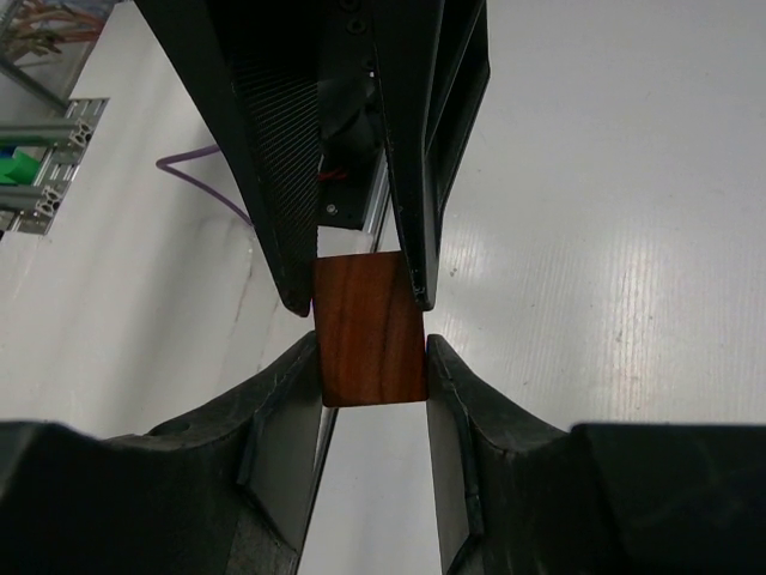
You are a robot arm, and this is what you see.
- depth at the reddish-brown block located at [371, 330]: 129 millimetres.
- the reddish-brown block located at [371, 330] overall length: 42 millimetres.
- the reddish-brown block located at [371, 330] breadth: 29 millimetres.
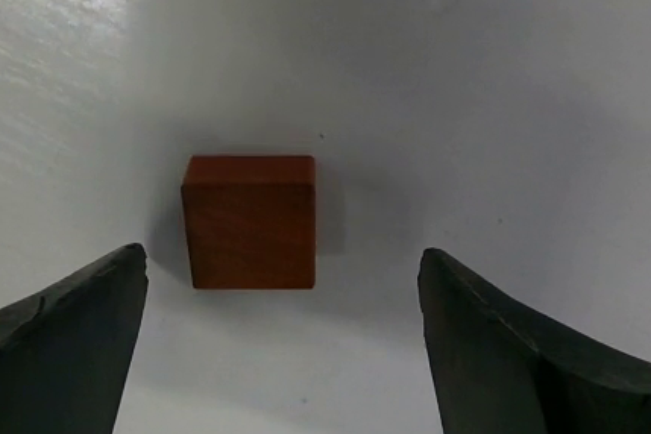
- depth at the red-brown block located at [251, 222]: 135 millimetres.
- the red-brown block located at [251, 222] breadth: 30 millimetres.
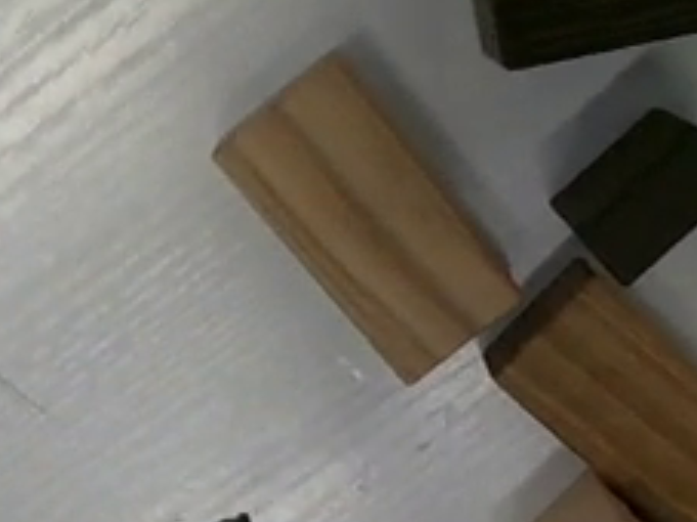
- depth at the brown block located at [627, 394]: 248 millimetres.
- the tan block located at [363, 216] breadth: 29 millimetres.
